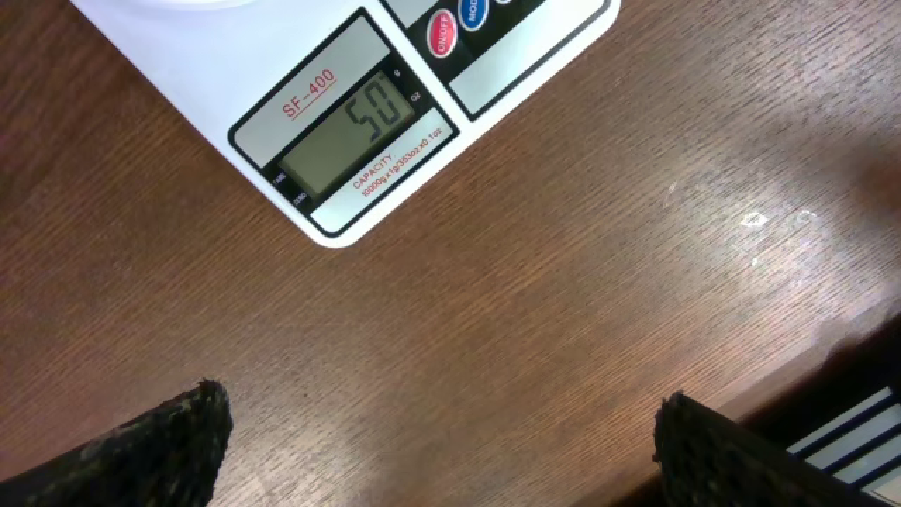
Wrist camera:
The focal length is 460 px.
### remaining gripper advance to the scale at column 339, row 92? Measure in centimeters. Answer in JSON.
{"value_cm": 10.4}

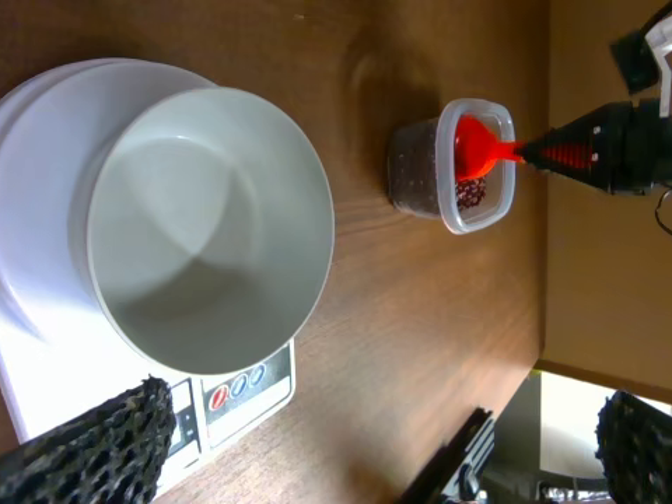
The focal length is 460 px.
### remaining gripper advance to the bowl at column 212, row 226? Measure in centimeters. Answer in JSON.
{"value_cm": 14.1}

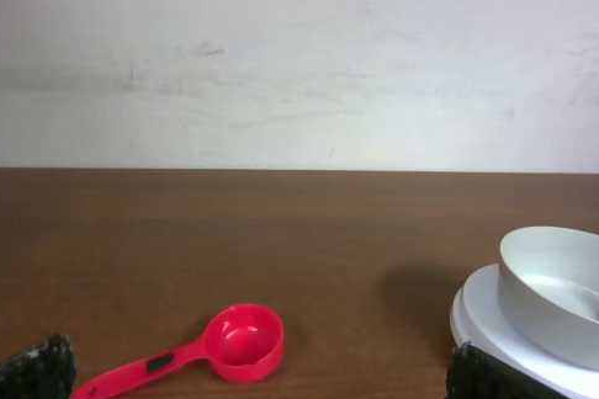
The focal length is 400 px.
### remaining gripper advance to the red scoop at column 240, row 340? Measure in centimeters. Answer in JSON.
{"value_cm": 17.4}

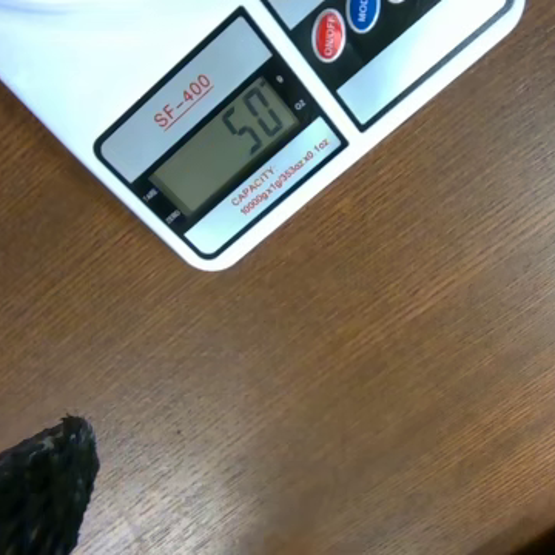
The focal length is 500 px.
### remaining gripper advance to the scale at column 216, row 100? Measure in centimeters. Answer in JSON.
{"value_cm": 10.4}

